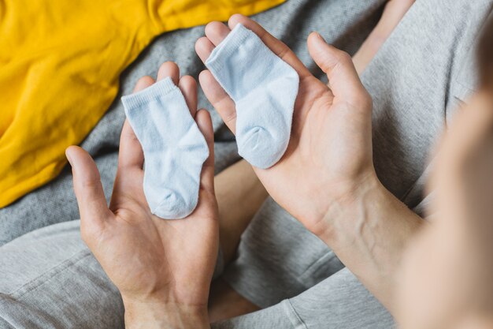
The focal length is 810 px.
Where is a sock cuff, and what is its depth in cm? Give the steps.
Location: (231, 46)
Opposite edges: (205, 65), (250, 31)
Span in the image = sqrt((250 - 205)^2 + (65 - 31)^2) = 56 px
True span ≈ 4.2 cm
Depth = focal length * true span / span in the image = 810 * 4.2 / 56 = 60.8 cm
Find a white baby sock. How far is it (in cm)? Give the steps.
Location: (256, 95)
Opposite edges: (237, 25), (275, 162)
Span in the image = sqrt((275 - 237)^2 + (162 - 25)^2) = 142 px
True span ≈ 10.7 cm
Depth = focal length * true span / span in the image = 810 * 10.7 / 142 = 61.0 cm
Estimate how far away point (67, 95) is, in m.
0.651
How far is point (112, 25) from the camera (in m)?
0.669
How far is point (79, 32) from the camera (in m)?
0.662
